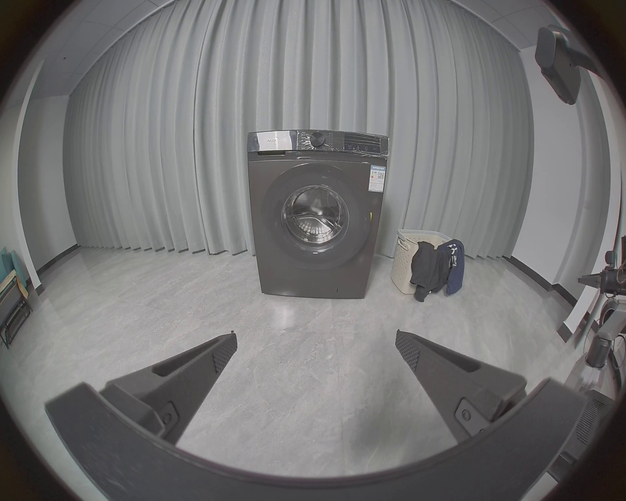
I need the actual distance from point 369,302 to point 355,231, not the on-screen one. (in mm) About 453 millimetres.
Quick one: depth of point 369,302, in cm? About 92.3 centimetres from the camera.
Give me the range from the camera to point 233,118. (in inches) Roughly 38.7 inches from the viewpoint.
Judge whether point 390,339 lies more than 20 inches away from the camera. Yes.
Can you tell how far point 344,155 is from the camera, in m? That's 0.618 metres.
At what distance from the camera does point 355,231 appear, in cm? It's 72.4 centimetres away.
